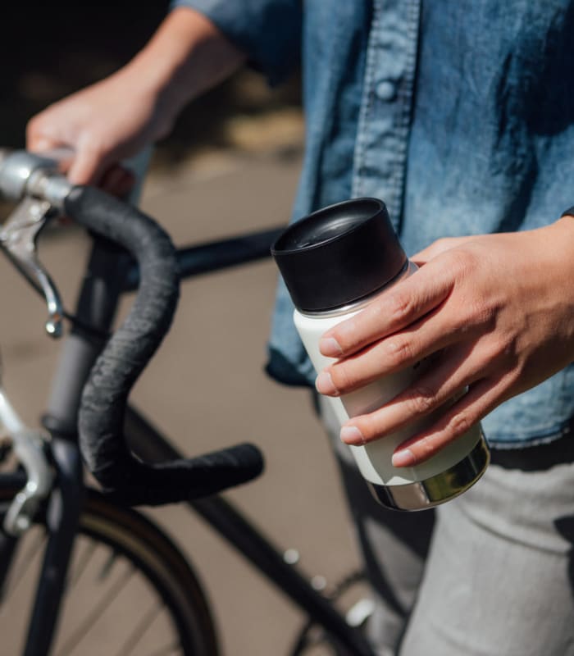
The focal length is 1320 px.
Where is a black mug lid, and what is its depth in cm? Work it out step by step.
Position in the image: (339, 255)
Opposite edges: (284, 280), (393, 229)
Size in the image = sqrt((393 - 284)^2 + (280 - 229)^2) = 120 px
Real size ≈ 6.4 cm
Depth = focal length * real size / size in the image = 1320 * 6.4 / 120 = 70.4 cm
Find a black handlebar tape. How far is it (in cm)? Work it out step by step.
Position in the image: (130, 366)
Opposite edges: (108, 196), (165, 501)
Size in the image = sqrt((165 - 108)^2 + (501 - 196)^2) = 310 px
Real size ≈ 19.1 cm
Depth = focal length * real size / size in the image = 1320 * 19.1 / 310 = 81.3 cm
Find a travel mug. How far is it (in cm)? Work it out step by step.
Position in the image: (343, 289)
Opposite edges: (318, 211), (431, 503)
Size in the image = sqrt((431 - 318)^2 + (503 - 211)^2) = 313 px
Real size ≈ 17.2 cm
Depth = focal length * real size / size in the image = 1320 * 17.2 / 313 = 72.5 cm
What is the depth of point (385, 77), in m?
0.884
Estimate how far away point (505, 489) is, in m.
0.905
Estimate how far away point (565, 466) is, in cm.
89.0
